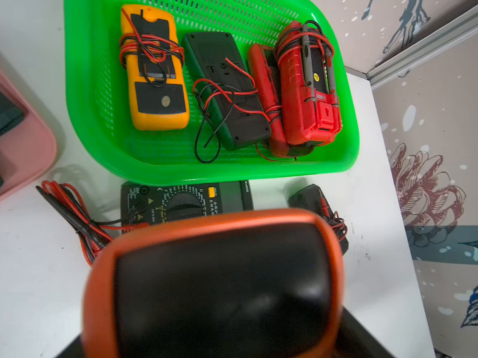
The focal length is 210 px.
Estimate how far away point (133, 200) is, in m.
0.220
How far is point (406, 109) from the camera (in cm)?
58.1
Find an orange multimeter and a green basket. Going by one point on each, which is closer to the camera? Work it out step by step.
Orange multimeter: at (151, 52), depth ≈ 23.3 cm
Green basket: at (90, 48), depth ≈ 16.8 cm
Comparison: 16.8 < 23.3
Answer: green basket
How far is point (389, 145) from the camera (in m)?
0.619
